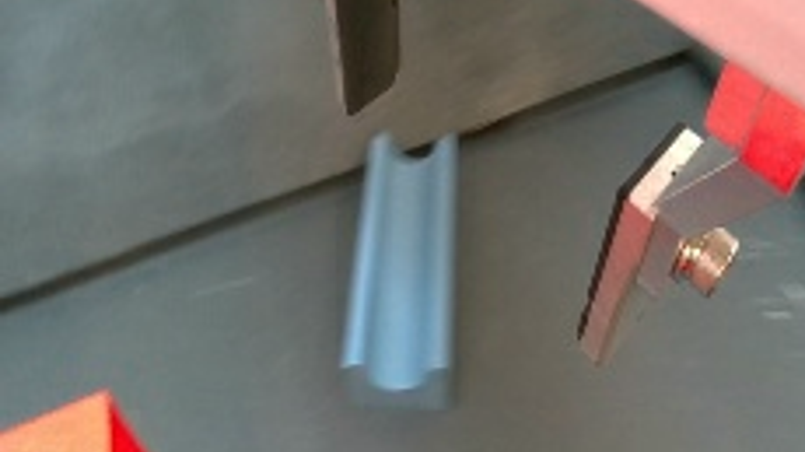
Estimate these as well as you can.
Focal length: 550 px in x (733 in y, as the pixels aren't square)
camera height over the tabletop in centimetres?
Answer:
19.2 centimetres.
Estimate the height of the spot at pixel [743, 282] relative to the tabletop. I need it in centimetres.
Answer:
0.0 centimetres.
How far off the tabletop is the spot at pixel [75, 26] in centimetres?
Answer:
6.4 centimetres.
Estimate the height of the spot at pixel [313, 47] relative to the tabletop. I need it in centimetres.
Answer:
4.3 centimetres.
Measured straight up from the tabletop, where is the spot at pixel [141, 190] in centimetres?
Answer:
2.1 centimetres.
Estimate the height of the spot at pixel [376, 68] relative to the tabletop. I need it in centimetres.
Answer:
9.6 centimetres.
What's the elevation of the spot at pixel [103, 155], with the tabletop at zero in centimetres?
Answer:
3.2 centimetres.
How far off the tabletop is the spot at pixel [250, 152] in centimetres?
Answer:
2.1 centimetres.
